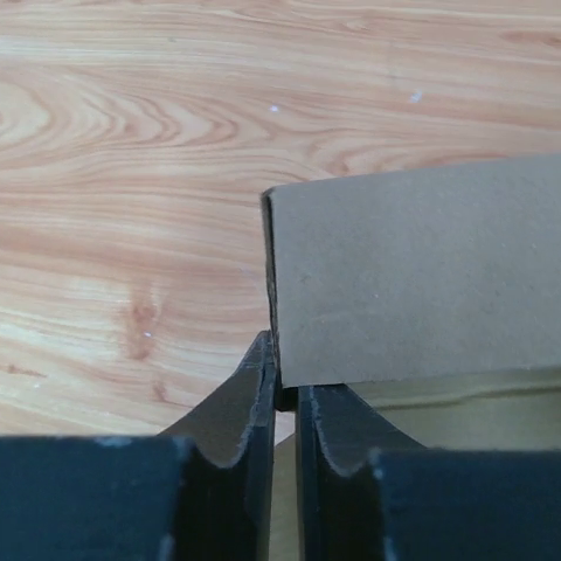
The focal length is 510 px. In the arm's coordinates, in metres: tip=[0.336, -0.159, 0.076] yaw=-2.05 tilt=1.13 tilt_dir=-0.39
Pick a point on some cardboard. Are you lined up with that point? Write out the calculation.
Cardboard: at (451, 269)
Spot straight below the gripper: (314, 361)
Offset right in the picture ≈ 0.043 m
Offset up in the picture ≈ 0.011 m
Picture right, in the arm's axes = (cos(yaw), sin(yaw)) = (cos(-2.05), sin(-2.05)) = (-0.461, -0.887)
Picture up, in the arm's axes = (-sin(yaw), cos(yaw)) = (0.887, -0.461)
Move = offset right · picture right + offset up · picture up = 0.043 · (-0.461, -0.887) + 0.011 · (0.887, -0.461) = (-0.010, -0.043) m
New position = tip + move = (0.336, -0.159) + (-0.010, -0.043) = (0.326, -0.202) m
Distance to move = √((-0.010)² + (-0.043)²) = 0.044 m
Lined up (within 0.02 m)? 0.044 ≥ 0.02, so no
